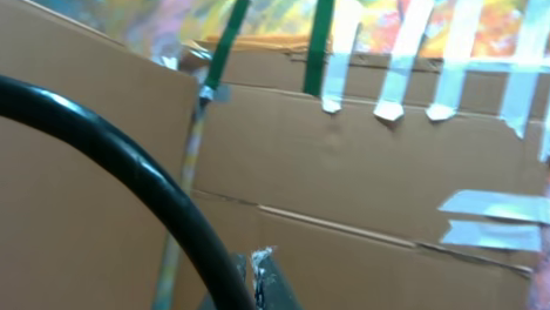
how far pixel (59, 295) from pixel (53, 147)
(Unit: cm)
Answer:
29.2
How far is pixel (59, 295) from me, looking through this camera, in cm?
Answer:
71.2
Give an estimate of the distance between pixel (253, 248) and pixel (278, 98). (Unit: cm)
Answer:
39.4
Distance from pixel (438, 126) to pixel (252, 237), in cm?
Answer:
52.3
Pixel (253, 248) is how far from the camera, in cm?
Answer:
99.5
ok so pixel (53, 147) and pixel (438, 126), which one is further away from the camera in this shot
Answer:
pixel (438, 126)
